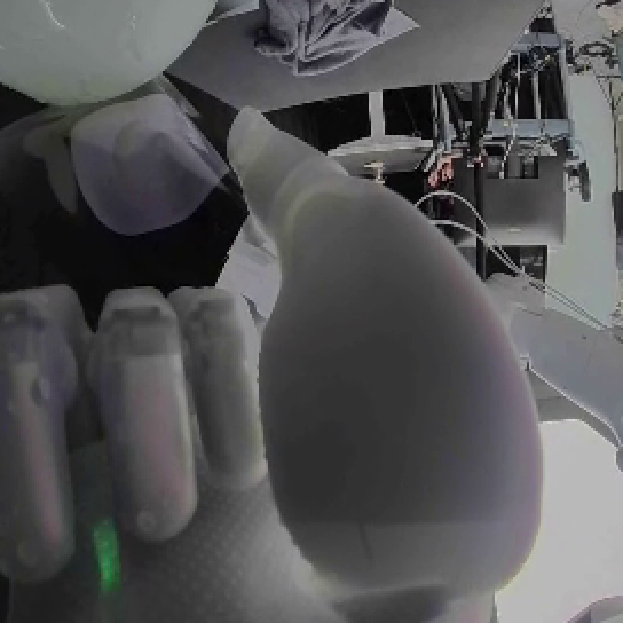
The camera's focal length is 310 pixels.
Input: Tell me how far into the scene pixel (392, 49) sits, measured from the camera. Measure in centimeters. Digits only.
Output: 43
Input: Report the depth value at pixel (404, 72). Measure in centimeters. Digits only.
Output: 52
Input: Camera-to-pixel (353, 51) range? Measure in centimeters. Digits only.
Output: 42
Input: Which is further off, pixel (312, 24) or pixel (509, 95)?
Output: pixel (509, 95)
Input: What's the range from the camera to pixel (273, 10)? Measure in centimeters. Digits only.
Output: 30
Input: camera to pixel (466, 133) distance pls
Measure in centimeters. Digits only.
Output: 71
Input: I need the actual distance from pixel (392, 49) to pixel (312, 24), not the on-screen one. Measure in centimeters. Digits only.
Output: 17
